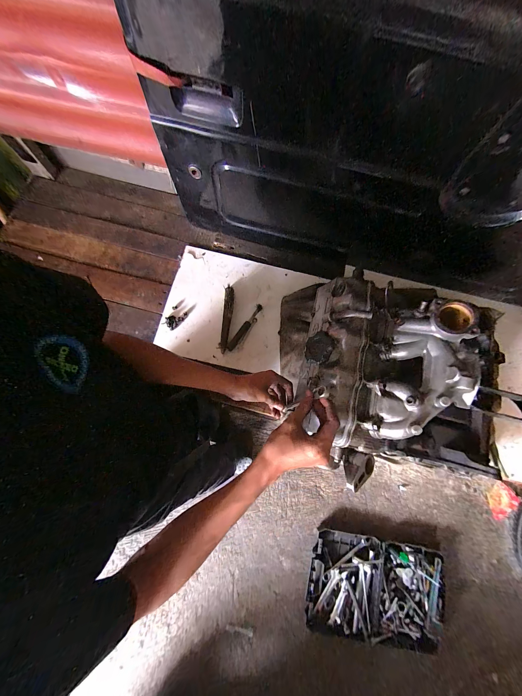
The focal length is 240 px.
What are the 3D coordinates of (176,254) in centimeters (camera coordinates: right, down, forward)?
(-27.1, -30.1, 78.1)

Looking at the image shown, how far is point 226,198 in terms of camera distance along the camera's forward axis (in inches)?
25.91

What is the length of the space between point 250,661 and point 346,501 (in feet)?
2.50

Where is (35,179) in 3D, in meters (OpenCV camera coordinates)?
(-0.745, -0.556, 0.802)

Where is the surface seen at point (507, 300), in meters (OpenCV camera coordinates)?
(0.798, -0.153, 0.785)

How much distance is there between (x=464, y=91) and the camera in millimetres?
365

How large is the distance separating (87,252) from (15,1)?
471 mm

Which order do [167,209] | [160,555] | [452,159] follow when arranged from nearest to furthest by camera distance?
1. [160,555]
2. [452,159]
3. [167,209]

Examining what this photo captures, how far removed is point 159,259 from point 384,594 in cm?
171.8

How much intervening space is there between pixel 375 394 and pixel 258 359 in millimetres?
359

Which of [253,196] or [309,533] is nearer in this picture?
[253,196]

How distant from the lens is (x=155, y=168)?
700mm

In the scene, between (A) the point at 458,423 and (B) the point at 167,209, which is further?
(B) the point at 167,209

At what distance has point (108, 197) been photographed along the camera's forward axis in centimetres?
81.0

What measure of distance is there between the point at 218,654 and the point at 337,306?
5.114 ft

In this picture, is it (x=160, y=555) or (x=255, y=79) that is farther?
(x=255, y=79)

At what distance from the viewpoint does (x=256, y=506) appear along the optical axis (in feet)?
3.90

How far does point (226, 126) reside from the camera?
47.4cm

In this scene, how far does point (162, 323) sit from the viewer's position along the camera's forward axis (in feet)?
2.36

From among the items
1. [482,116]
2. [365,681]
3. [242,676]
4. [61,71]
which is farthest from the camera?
[365,681]

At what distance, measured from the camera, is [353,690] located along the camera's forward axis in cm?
116.1

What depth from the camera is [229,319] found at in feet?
2.38

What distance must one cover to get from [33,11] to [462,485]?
2144 millimetres
